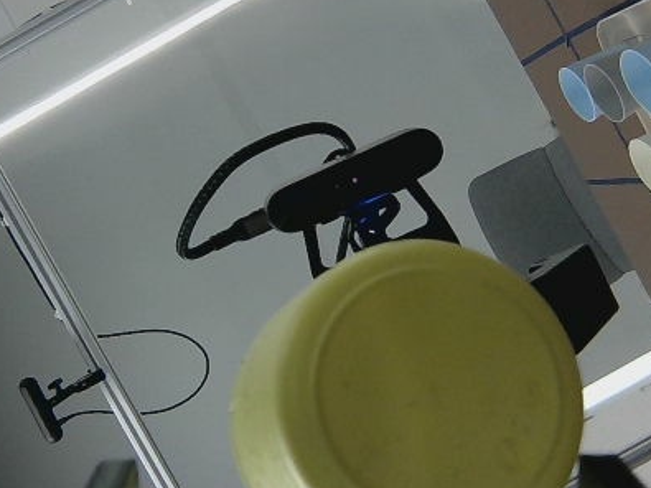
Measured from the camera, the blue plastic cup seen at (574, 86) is 0.94 metres away.
